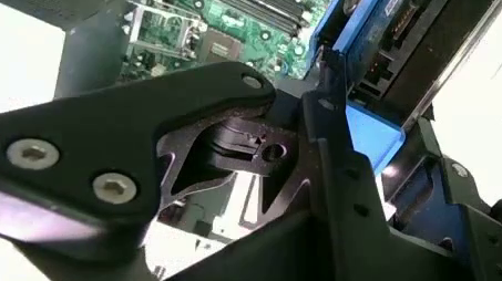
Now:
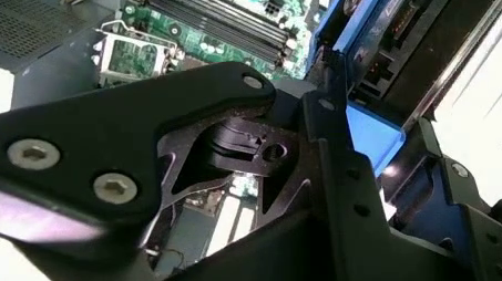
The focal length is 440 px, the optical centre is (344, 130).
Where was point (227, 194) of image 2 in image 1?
hidden
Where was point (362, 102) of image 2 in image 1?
moved
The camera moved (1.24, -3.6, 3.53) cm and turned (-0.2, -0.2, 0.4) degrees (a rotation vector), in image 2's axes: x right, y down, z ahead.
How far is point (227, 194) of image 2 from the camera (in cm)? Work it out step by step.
Same point in image 1: hidden, so can't triangulate
Depth by eye ≈ 52.2 cm
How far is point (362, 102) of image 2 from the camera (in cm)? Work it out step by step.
Same point in image 1: it moved, so can't triangulate
Depth by eye ≈ 13.6 cm
